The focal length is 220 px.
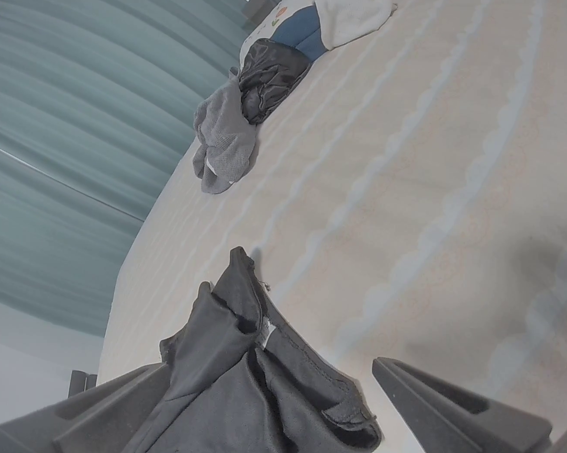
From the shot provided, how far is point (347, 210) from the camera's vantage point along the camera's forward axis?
0.613 feet

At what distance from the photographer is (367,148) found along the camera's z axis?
20.3 cm

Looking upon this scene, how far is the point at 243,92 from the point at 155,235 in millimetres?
595

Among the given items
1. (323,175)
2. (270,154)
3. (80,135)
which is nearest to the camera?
(323,175)

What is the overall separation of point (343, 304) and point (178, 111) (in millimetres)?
1597

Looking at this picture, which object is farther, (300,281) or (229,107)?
(229,107)

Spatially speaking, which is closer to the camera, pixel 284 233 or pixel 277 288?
pixel 277 288

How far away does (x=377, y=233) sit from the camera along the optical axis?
157 millimetres

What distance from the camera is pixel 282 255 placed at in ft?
0.716

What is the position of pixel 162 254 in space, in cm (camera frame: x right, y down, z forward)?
(-32.7, 7.1, 55.3)

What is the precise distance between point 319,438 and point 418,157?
0.205m

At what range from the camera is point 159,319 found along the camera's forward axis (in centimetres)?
37.9

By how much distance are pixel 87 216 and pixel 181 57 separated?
51.03 inches

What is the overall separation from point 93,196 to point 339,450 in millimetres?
1875

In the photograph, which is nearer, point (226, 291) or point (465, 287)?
point (465, 287)

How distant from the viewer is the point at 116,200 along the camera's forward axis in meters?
1.389

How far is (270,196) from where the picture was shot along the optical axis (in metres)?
0.283

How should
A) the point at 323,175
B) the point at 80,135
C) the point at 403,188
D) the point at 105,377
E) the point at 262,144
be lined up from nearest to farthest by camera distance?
the point at 403,188
the point at 323,175
the point at 262,144
the point at 105,377
the point at 80,135

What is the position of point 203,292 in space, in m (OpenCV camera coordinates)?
(-0.101, 0.082, 0.265)

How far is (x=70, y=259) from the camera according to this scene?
1386 millimetres

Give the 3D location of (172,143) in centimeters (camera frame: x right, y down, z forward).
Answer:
(-74.4, -58.2, 139.5)

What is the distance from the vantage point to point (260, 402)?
135mm

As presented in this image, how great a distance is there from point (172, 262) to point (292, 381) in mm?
407
